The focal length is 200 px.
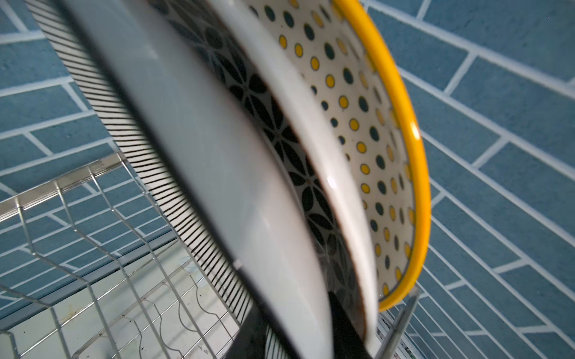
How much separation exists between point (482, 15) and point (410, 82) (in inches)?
2.84

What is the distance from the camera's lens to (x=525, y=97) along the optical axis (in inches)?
6.49

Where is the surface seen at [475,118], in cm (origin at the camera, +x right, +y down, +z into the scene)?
(18.1, -6.1, 19.7)

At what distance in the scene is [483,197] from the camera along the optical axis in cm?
21.8

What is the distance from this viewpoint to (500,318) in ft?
0.834

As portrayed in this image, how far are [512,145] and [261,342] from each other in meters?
0.255

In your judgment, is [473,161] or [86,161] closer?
[473,161]

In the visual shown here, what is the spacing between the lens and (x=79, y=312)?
15.04 inches

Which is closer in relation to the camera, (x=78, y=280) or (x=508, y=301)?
(x=508, y=301)

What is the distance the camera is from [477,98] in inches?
7.46

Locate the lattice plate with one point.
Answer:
(280, 139)

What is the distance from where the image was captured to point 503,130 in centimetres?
18.4

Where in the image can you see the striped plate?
(199, 245)

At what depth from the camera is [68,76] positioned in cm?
22.7

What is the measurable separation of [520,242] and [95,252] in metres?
0.667

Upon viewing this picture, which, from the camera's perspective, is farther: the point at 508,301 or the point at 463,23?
the point at 508,301

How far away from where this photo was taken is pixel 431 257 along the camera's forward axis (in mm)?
306

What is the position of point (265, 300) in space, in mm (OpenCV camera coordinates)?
(-8, 36, 67)

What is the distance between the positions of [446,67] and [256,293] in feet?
0.843
